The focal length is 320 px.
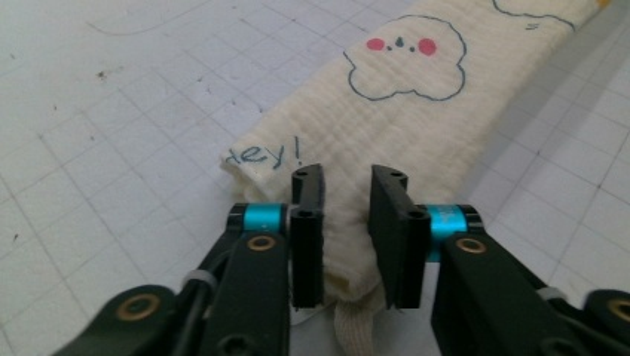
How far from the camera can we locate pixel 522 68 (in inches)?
6.11

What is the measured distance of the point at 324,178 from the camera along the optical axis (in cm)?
11.2

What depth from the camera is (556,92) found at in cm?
15.3

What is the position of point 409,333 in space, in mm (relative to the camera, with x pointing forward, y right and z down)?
(98, 29, 47)

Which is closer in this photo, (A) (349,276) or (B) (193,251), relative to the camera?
(A) (349,276)

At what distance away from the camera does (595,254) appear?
110mm

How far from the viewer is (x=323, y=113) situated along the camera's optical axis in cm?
13.0

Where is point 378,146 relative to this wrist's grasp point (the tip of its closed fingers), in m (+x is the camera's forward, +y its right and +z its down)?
(0.010, 0.015, -0.020)

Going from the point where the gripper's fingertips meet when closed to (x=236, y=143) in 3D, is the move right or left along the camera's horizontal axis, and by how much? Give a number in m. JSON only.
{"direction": "left", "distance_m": 0.038}

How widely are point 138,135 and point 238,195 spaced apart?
2.59 inches

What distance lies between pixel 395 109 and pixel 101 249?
4.97 inches

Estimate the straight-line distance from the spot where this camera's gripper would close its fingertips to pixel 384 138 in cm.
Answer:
3.2

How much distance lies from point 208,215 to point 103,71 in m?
0.109

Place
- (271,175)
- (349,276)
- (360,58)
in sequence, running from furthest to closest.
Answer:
(360,58) → (271,175) → (349,276)

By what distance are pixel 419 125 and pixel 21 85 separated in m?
0.196

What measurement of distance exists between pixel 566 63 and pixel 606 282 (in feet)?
0.379

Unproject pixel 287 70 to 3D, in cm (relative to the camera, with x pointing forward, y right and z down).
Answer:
(16.4, -1.4, -5.5)

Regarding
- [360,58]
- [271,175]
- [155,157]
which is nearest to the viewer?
[271,175]

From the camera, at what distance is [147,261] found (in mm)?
112

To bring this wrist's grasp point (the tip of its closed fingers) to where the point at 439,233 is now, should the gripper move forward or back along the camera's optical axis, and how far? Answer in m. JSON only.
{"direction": "back", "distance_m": 0.037}

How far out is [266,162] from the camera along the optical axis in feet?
0.367

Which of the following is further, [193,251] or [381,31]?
[381,31]

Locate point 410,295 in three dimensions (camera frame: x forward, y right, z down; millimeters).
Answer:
(75, 22, 27)

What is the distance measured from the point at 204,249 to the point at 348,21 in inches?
5.88

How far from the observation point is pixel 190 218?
12.0 centimetres

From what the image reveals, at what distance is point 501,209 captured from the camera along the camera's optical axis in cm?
12.0

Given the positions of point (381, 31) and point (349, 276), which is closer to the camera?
point (349, 276)
